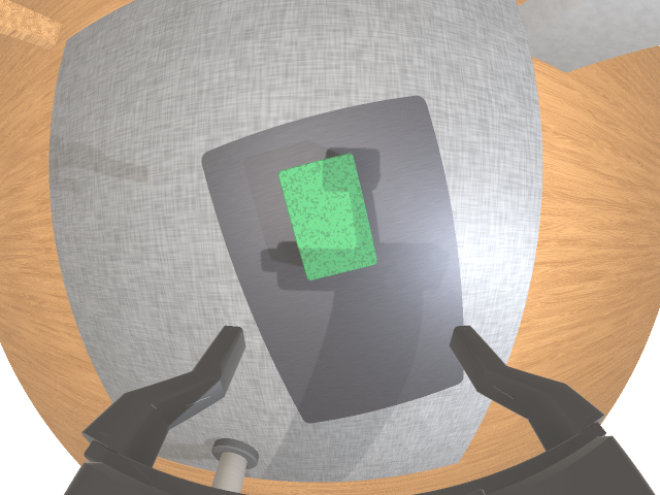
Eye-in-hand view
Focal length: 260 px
depth of point (68, 242): 27.4 cm
camera depth of the sponge at (328, 216): 23.9 cm
sensor-to-point (59, 139) distance: 23.4 cm
camera range to point (619, 304): 127.1 cm
